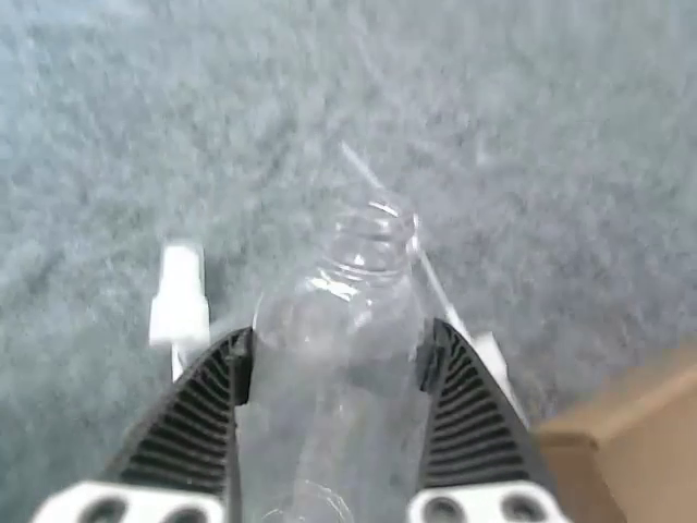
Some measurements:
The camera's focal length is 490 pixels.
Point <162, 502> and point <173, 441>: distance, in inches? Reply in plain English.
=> I get 0.6 in.
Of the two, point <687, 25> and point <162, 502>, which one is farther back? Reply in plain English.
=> Probably point <687, 25>.
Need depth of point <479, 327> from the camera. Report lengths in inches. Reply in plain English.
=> It's roughly 9.3 in from the lens.
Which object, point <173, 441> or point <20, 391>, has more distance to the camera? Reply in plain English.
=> Looks like point <20, 391>.
